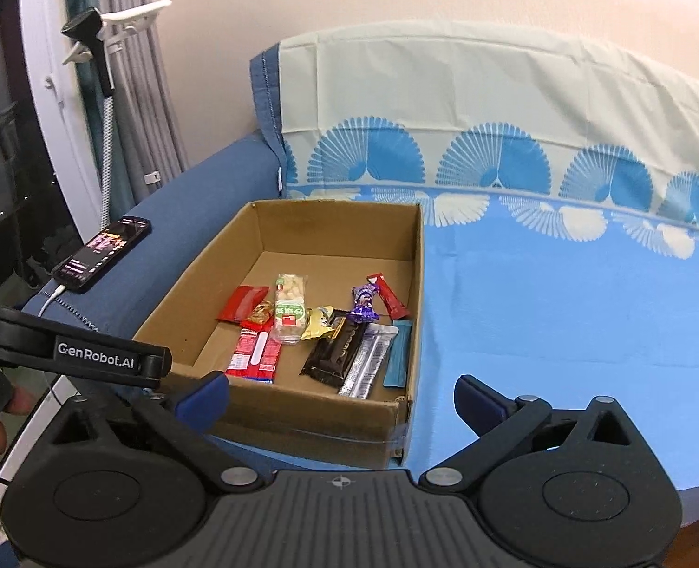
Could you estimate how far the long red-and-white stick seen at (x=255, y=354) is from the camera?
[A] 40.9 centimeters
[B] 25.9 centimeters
[A] 40.9 centimeters
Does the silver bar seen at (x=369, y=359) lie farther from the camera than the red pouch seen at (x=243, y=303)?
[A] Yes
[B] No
[B] No
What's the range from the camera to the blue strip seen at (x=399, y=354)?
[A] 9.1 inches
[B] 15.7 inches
[B] 15.7 inches
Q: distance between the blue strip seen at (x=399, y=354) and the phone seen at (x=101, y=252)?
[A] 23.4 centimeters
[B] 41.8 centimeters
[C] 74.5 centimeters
[B] 41.8 centimeters
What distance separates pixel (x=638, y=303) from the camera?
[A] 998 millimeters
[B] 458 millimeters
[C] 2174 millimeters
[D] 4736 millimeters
[B] 458 millimeters
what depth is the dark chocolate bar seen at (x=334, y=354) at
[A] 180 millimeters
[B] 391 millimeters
[B] 391 millimeters
